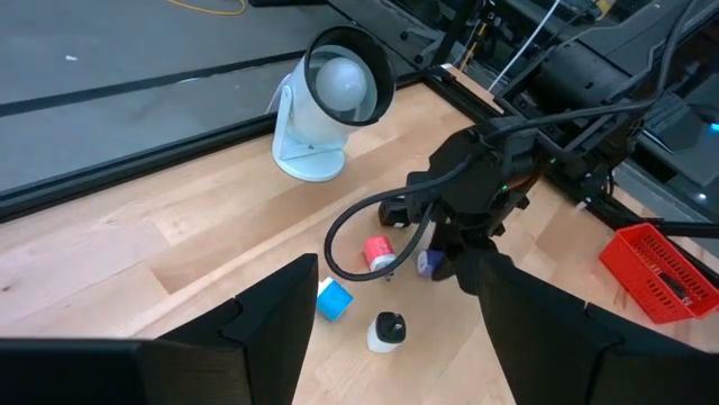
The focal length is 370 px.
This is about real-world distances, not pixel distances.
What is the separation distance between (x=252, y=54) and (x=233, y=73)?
0.916 feet

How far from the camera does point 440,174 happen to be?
12.58 inches

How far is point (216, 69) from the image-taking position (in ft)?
6.720

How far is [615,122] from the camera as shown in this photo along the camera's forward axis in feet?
0.899

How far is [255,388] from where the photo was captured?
2.46 inches

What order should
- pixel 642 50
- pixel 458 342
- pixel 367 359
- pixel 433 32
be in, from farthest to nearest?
pixel 433 32 > pixel 458 342 > pixel 367 359 > pixel 642 50

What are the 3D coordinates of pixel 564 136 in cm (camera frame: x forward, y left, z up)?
(28.7, -16.0, 5.5)

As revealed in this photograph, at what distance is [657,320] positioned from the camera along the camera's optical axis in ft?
1.824

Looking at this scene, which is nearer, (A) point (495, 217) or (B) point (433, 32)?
(A) point (495, 217)

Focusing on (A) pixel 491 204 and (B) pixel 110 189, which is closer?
(A) pixel 491 204

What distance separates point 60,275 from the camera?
1.042 ft

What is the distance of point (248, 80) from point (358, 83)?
1.897 meters

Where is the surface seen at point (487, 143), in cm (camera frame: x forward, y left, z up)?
(28.1, -9.6, 4.8)

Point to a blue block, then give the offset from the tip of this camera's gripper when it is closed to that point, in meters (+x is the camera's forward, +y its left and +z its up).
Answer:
[334,299], offset (0.253, 0.039, -0.074)

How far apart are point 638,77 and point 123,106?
75.51 inches

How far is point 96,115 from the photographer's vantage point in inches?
61.09

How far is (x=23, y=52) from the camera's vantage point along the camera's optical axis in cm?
163.8

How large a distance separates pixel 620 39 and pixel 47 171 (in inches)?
66.51
